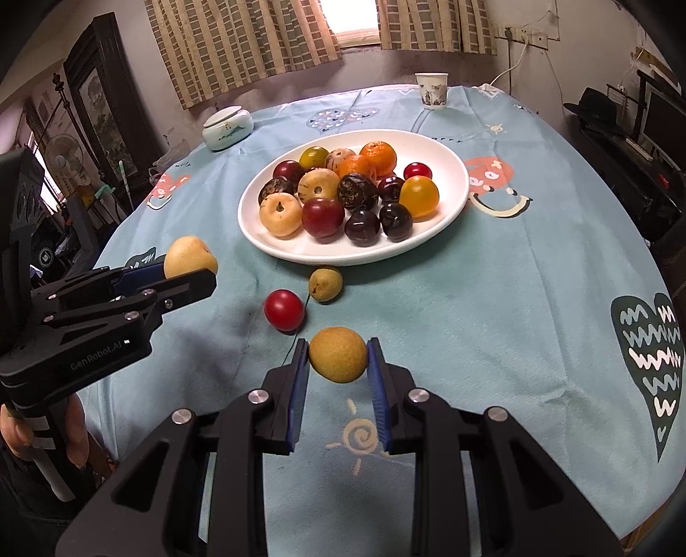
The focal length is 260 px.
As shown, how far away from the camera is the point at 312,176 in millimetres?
256

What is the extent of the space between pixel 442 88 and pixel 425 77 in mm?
44

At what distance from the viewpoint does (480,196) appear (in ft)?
0.828

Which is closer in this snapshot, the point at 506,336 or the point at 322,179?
the point at 506,336

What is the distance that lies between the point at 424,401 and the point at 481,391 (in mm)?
102

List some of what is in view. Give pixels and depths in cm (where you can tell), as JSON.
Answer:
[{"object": "plate", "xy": [450, 206]}, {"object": "red tomato", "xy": [284, 309], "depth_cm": 19.1}, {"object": "smaller brownish-yellow pear", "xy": [338, 354], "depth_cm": 10.7}, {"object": "small pear", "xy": [326, 284], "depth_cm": 20.3}]

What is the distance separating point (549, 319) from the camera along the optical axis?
15.3 centimetres

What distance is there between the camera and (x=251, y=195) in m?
0.297

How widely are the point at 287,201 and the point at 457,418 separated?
0.238 m

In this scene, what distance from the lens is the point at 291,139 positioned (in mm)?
470

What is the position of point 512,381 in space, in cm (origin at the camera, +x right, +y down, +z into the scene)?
(11.4, 6.7, 13.7)

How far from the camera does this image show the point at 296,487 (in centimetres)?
12.6

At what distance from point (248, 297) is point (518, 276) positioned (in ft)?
0.789

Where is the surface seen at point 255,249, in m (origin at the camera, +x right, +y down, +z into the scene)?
(-0.091, -0.033, 0.275)

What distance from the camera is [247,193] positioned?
29.5 cm

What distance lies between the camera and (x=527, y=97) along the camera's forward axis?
2.446ft

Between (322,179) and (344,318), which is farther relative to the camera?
(322,179)

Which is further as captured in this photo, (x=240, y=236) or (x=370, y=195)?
(x=240, y=236)
